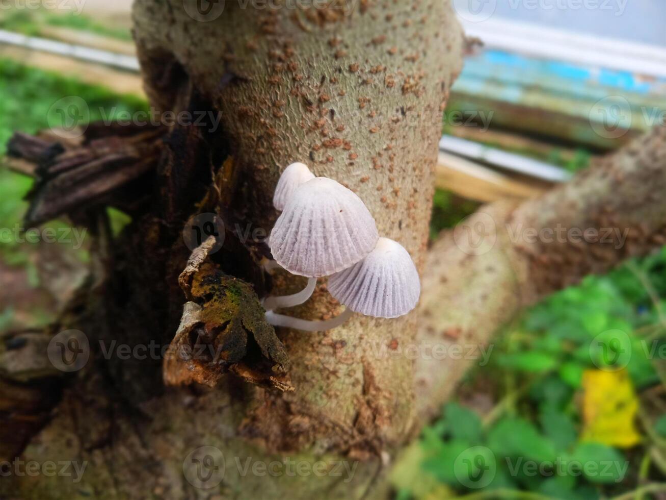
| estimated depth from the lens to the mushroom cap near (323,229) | 83 millimetres. |
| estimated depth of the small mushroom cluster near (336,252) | 84 millimetres. |
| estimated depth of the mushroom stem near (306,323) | 98 millimetres. |
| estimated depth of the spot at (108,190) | 124 millimetres. |
